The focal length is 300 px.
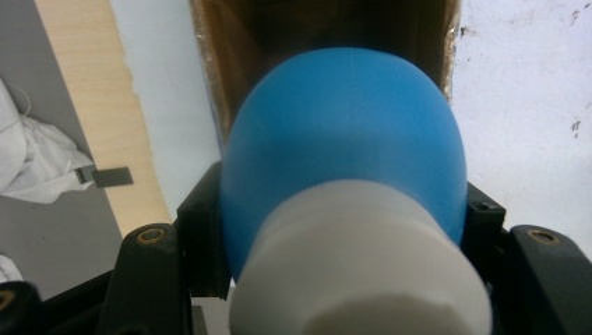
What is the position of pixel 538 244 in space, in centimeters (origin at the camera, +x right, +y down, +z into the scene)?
(5.5, 1.7, 6.8)

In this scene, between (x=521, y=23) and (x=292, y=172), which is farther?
(x=521, y=23)

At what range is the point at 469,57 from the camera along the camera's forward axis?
0.877 ft

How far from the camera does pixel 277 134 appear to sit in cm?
7.3

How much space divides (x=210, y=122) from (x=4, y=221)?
133.6cm

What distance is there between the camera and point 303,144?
0.07 m

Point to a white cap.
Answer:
(356,272)

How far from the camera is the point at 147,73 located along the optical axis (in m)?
0.29

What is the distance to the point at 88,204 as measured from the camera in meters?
1.10

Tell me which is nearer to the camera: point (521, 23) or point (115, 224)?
point (521, 23)

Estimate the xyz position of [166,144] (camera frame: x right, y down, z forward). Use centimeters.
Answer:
(-13.5, -2.4, 31.6)

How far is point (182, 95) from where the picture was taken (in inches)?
11.66

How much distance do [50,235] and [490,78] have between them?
1.46 meters

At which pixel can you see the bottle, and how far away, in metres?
(341, 131), 0.070 metres

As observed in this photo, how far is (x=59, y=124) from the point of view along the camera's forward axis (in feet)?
3.31

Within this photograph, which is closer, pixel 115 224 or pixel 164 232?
pixel 164 232

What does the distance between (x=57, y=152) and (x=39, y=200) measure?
8.34 inches

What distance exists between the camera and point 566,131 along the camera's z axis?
11.26 inches

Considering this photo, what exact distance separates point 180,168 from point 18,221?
1.25 meters
